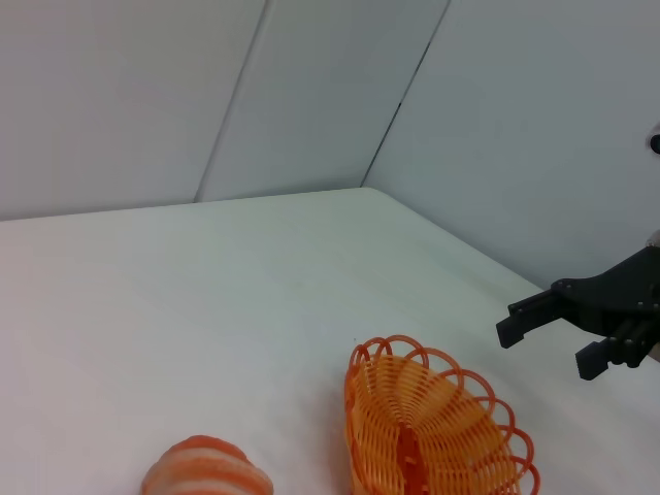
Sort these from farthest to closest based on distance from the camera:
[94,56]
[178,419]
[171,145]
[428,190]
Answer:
[428,190], [171,145], [94,56], [178,419]

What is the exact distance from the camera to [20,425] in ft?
0.996

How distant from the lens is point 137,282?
455 millimetres

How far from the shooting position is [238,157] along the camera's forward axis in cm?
64.2

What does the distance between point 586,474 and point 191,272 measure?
33.7cm

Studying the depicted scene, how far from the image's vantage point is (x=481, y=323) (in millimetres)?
649

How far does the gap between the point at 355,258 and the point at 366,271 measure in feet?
0.092

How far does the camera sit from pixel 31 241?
0.444m

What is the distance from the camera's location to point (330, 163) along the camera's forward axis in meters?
0.819

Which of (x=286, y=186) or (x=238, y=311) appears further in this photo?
(x=286, y=186)

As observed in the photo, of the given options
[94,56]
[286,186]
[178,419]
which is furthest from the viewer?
[286,186]

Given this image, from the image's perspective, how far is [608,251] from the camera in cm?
79.2

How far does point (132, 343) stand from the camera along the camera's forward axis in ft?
1.285

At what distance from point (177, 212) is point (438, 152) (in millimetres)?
449

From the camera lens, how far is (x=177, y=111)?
53.9 cm

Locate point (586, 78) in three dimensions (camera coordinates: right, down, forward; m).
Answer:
(0.323, -0.211, 0.779)

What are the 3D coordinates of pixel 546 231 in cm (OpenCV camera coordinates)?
(29.3, -2.5, 83.1)

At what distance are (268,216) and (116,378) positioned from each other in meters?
0.333

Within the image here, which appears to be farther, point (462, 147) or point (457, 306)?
point (462, 147)

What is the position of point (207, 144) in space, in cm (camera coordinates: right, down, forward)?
(-10.9, -9.9, 59.4)

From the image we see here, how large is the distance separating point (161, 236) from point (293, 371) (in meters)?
0.177

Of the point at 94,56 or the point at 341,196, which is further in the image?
the point at 341,196

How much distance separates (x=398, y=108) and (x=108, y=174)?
1.700 feet
